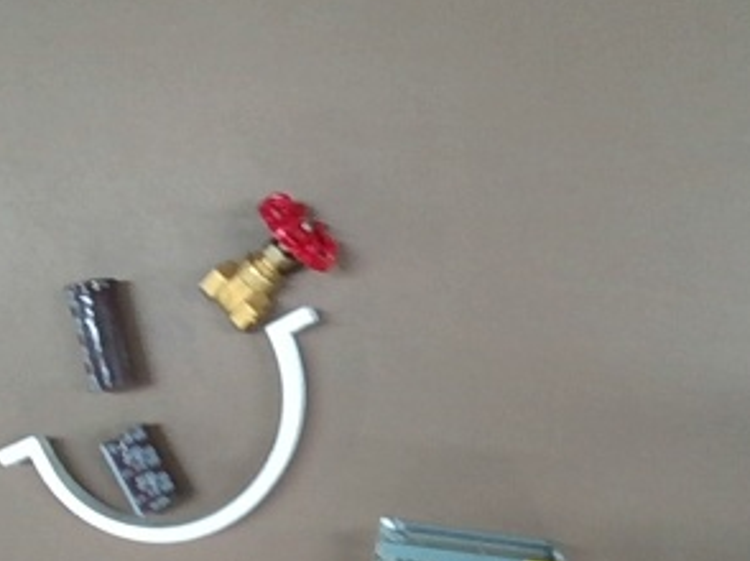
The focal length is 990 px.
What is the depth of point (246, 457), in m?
0.58
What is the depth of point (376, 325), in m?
0.56
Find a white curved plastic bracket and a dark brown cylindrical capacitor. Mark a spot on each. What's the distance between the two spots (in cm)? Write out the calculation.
White curved plastic bracket: pixel (29, 450), depth ≈ 57.4 cm
Dark brown cylindrical capacitor: pixel (98, 302), depth ≈ 55.9 cm
Gap across the image ≈ 9.5 cm
Depth gap = 57.4 - 55.9 = 1.5 cm
Straight-line distance = √(gap across the image² + depth gap²) = √(9.5² + 1.5²) = 9.6 cm
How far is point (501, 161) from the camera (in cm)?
55.4
